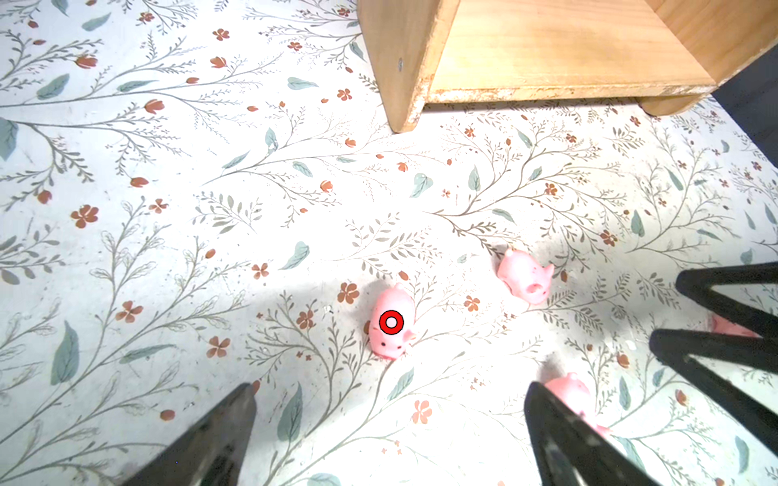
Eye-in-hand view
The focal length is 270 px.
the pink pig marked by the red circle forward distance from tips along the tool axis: 8 centimeters
